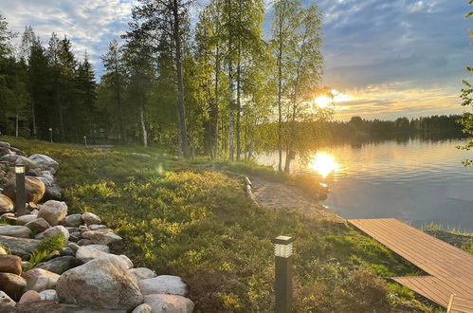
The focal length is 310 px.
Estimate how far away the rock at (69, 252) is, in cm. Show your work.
Endpoints: (60, 251), (75, 251)
Real span: about 28.0 cm
Apparent span = 75 - 60 = 15 px
Distance = focal length * real span / apparent span = 310 * 28.0 / 15 = 578.7 cm
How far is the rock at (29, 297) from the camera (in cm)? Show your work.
Endpoints: (19, 300), (41, 297)
Real span: about 29.8 cm
Apparent span = sqrt((41 - 19)^2 + (300 - 297)^2) = 22 px
Distance = focal length * real span / apparent span = 310 * 29.8 / 22 = 419.9 cm
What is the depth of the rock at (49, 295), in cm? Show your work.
Endpoints: (39, 295), (57, 295)
Real span: about 25.3 cm
Apparent span = 57 - 39 = 18 px
Distance = focal length * real span / apparent span = 310 * 25.3 / 18 = 435.7 cm
